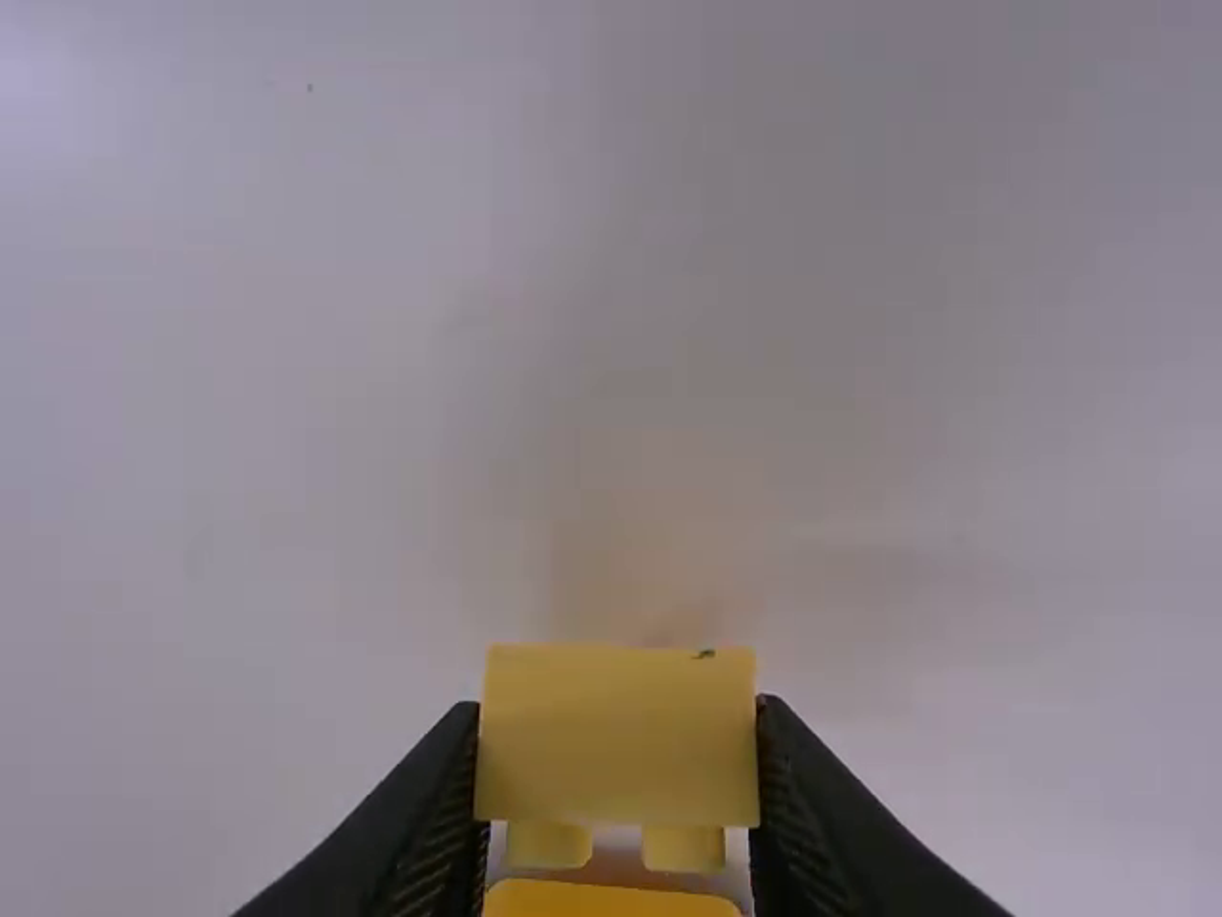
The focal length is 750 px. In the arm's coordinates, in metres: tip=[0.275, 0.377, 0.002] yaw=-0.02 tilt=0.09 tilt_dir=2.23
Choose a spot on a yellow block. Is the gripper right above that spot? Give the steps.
Yellow block: at (619, 740)
Going straight down, the gripper lands at: (618, 742)
Error right in the picture: about 0.000 m
Error up in the picture: about 0.006 m
Picture right, in the arm's axes = (cos(yaw), sin(yaw)) = (cos(-0.02), sin(-0.02)) = (1.000, -0.020)
Picture up, in the arm's axes = (-sin(yaw), cos(yaw)) = (0.020, 1.000)
Move = error right * picture right + error up * picture up = 0.000 * (1.000, -0.020) + 0.006 * (0.020, 1.000) = (0.000, 0.006) m
Target = tip + move = (0.275, 0.377) + (0.000, 0.006) = (0.275, 0.383) m
Distance to move = sqrt(0.000^2 + 0.006^2) = 0.006 m
Lined up (within 0.02 m)? 0.006 < 0.02, so yes
